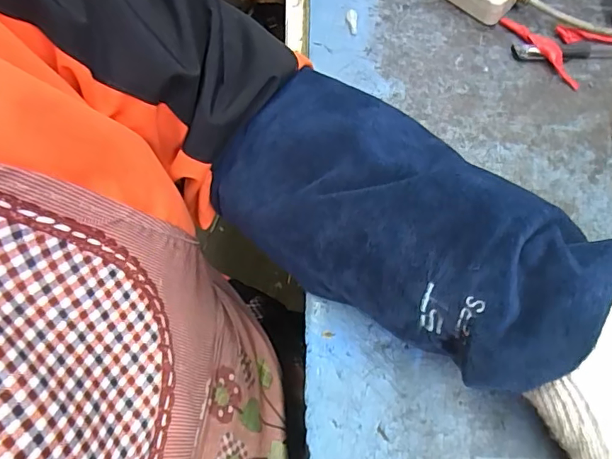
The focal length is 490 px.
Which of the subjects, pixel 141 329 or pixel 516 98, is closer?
pixel 141 329

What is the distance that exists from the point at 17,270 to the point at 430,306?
16.4 centimetres

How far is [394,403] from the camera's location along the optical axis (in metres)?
0.31

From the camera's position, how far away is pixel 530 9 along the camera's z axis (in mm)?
378

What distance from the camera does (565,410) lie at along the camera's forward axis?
0.679ft

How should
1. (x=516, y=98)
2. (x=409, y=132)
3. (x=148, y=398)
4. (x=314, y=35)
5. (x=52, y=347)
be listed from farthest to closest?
(x=314, y=35), (x=516, y=98), (x=409, y=132), (x=148, y=398), (x=52, y=347)

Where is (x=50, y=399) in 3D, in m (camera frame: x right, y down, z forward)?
(-0.079, 0.052, 0.178)

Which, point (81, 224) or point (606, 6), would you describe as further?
point (606, 6)

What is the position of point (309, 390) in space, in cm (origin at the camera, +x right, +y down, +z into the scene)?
(0.6, 9.7, 31.6)

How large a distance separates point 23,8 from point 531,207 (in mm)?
235

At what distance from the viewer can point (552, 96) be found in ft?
1.18

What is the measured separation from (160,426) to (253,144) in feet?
0.47

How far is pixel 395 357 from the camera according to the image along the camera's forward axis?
31.6 centimetres

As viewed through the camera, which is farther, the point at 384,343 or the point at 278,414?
the point at 278,414

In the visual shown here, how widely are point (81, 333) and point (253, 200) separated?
111mm

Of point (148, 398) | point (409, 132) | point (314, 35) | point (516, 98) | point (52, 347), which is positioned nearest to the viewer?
point (52, 347)

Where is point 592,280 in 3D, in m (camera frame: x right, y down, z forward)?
(0.128, 0.023, 0.203)

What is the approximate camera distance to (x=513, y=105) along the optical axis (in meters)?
0.36

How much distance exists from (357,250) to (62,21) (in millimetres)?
162

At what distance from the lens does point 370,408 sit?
30.9 cm

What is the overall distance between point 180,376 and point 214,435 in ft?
0.34

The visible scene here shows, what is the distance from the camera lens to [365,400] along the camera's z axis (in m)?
0.31

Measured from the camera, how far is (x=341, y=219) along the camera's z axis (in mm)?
253
